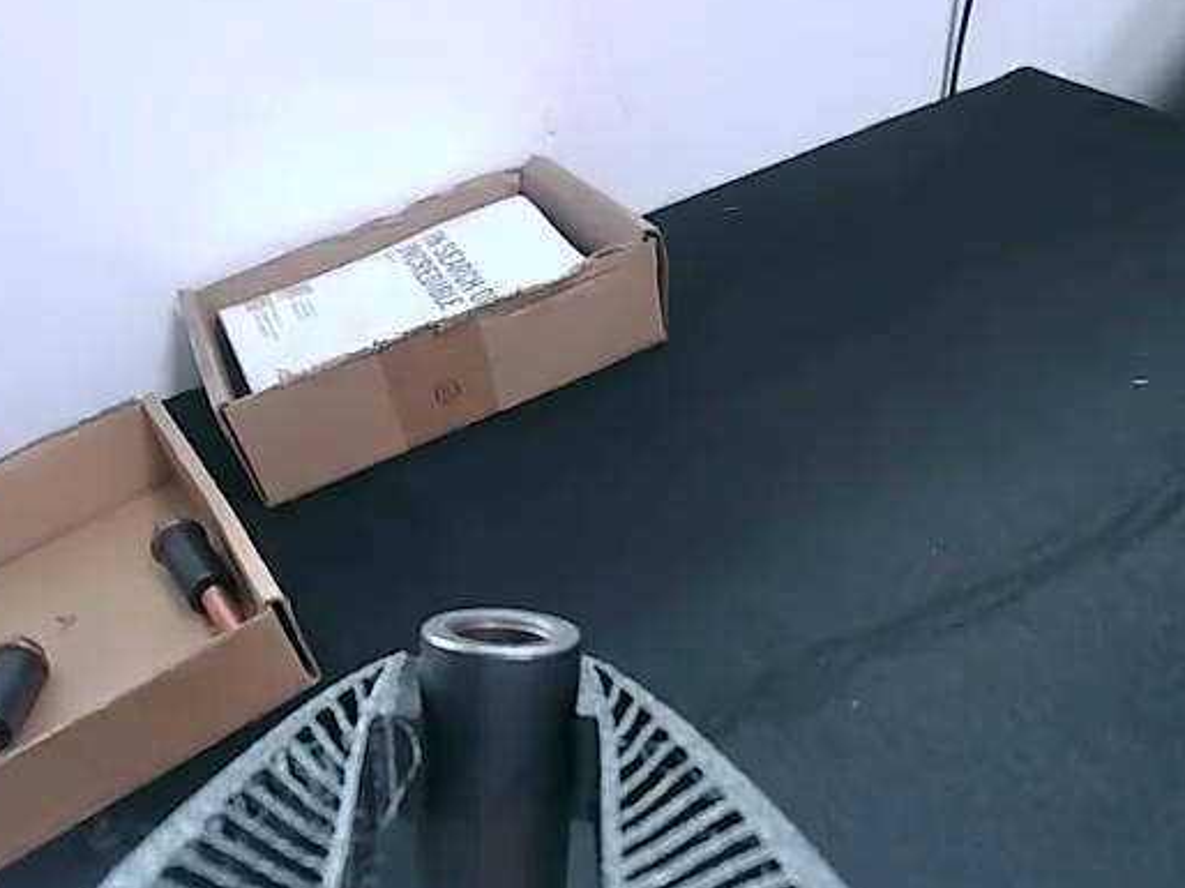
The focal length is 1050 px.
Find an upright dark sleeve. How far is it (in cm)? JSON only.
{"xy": [494, 780], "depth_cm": 12.4}
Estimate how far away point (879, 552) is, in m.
0.346
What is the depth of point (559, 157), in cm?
51.7
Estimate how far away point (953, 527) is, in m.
0.348
